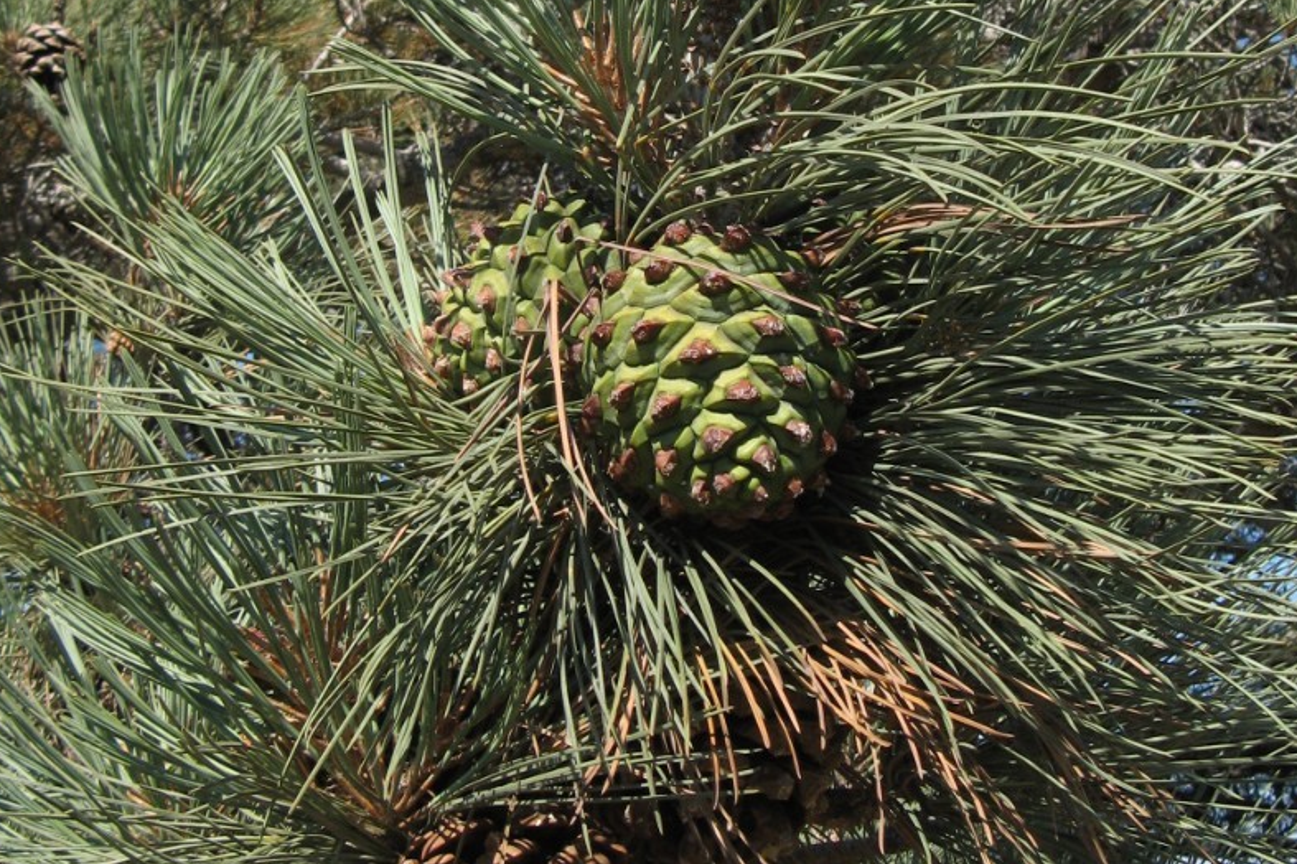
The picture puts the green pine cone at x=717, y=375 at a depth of 91.2 cm.
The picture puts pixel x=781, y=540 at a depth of 98.6 cm.
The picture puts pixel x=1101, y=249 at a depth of 100.1 cm.
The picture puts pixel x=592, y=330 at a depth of 93.6 cm.
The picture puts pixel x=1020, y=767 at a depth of 107.2 cm.
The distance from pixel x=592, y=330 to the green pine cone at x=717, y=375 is 5.4 cm.
